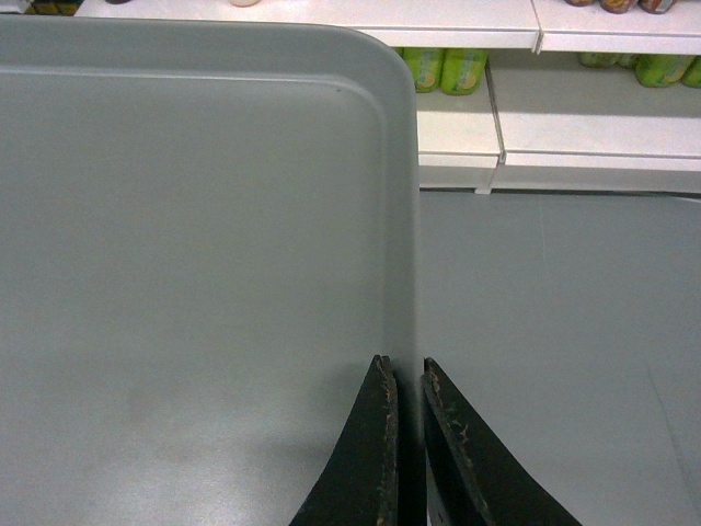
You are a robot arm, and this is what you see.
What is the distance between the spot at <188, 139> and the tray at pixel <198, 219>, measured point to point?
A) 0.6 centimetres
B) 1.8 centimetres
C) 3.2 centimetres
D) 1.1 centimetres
C) 3.2 centimetres
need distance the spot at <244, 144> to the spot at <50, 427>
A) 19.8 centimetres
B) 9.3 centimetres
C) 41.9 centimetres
B) 9.3 centimetres
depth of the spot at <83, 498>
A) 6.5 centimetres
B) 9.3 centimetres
B) 9.3 centimetres
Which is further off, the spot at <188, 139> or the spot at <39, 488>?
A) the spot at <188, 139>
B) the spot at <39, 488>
A) the spot at <188, 139>
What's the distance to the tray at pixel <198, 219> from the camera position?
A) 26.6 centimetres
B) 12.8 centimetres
B) 12.8 centimetres
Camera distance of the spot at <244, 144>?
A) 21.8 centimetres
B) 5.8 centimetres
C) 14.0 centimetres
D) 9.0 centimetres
C) 14.0 centimetres
